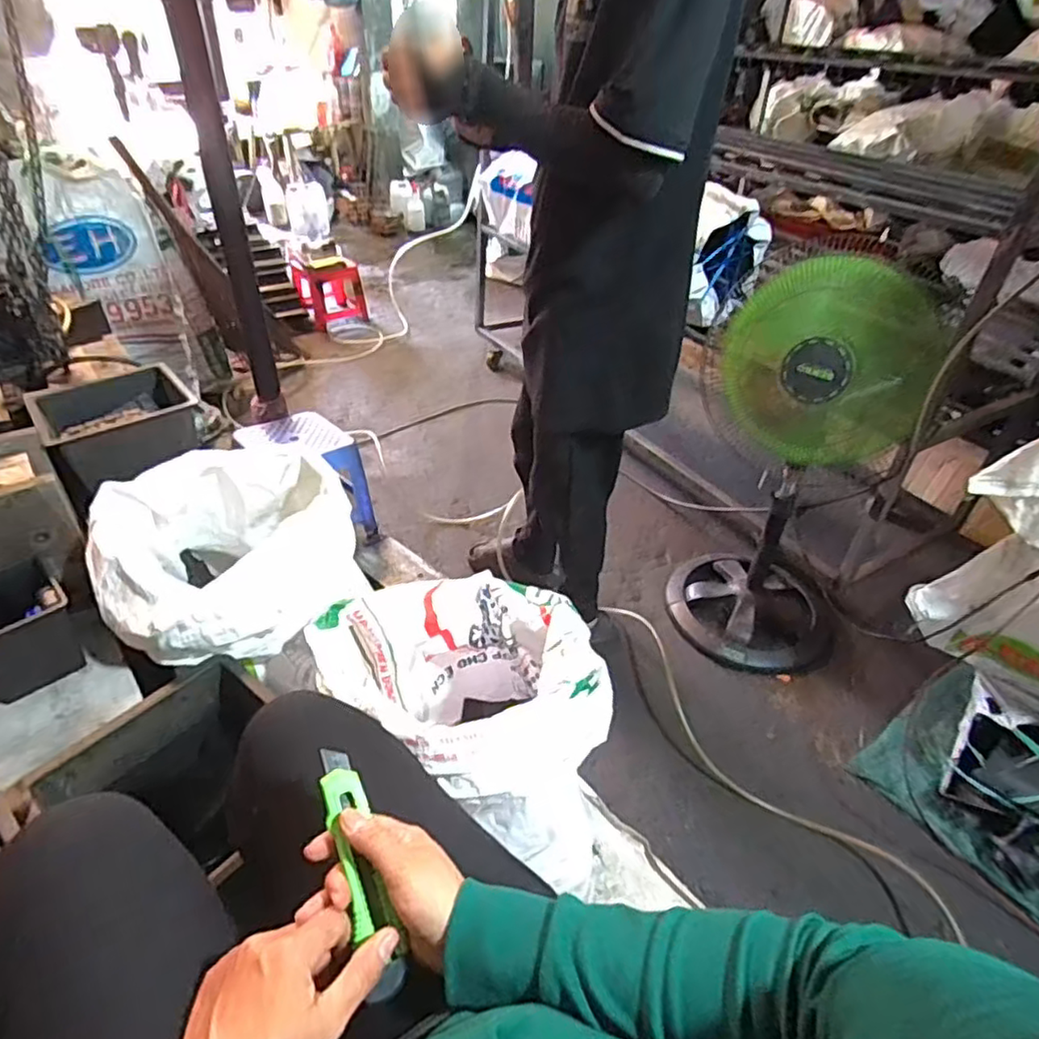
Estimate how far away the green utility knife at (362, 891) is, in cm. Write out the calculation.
Edge pixels: (327, 750), (393, 998)
True span across the line of sight ≈ 18.3 cm
Span in the image = √((393 - 327)² + (998 - 750)²) = 257 px
Focal length ≈ 650 px
Depth = focal length · true span / span in the image = 650 · 18.3 / 257 = 46.3 cm
